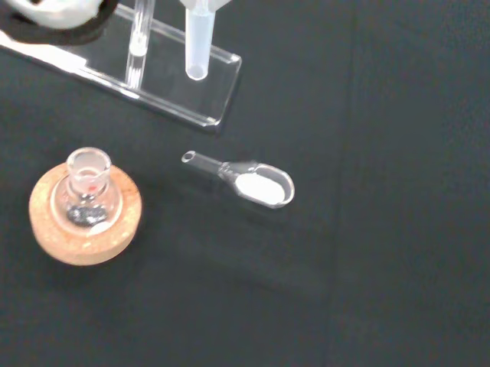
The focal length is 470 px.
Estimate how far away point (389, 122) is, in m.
0.541
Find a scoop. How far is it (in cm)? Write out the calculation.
Pixel: (256, 181)
Edge pixels: (183, 155), (293, 195)
Size in the image = √((293 - 183)² + (195 - 155)²) = 117 px
True size ≈ 10.7 cm
Depth = focal length × true size / size in the image = 470 × 10.7 / 117 = 43.0 cm
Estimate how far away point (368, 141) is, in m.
0.517
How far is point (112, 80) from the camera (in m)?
0.444
